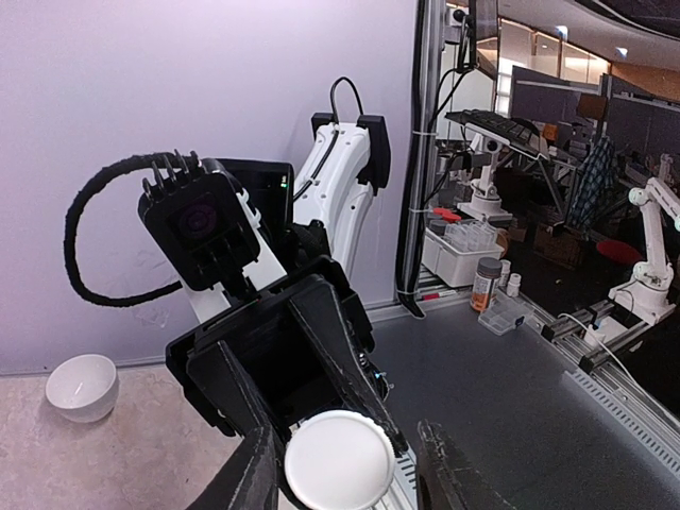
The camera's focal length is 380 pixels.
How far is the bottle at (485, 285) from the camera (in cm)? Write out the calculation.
Real span ≈ 11.1 cm
Endpoints: (479, 310), (492, 258)
Apparent span = √((492 - 479)² + (310 - 258)²) = 54 px
Depth = focal length × real span / apparent span = 380 × 11.1 / 54 = 78.1 cm
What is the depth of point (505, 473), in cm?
40.2
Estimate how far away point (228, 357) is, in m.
0.144
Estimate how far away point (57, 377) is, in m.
0.431
